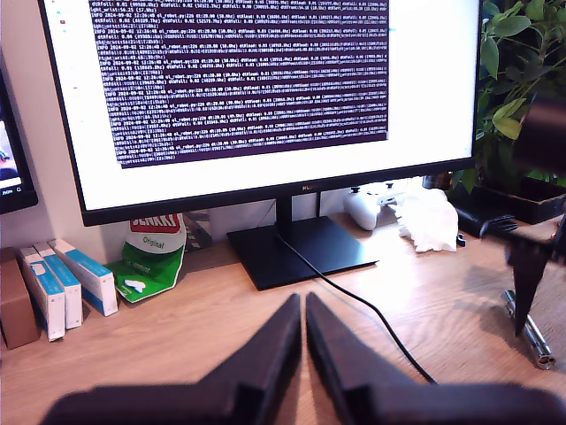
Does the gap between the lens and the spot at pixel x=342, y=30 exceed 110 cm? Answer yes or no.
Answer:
no
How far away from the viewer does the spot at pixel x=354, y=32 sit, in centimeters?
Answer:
Looks like 49.9 cm.
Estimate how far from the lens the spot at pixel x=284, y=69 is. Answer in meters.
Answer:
0.479 m, roughly.
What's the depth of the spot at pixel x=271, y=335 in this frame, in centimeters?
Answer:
The spot at pixel x=271, y=335 sits about 10.0 cm away.
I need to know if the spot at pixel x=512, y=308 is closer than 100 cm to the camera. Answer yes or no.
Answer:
yes
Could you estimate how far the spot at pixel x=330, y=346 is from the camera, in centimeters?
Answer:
Its depth is about 9.3 cm.
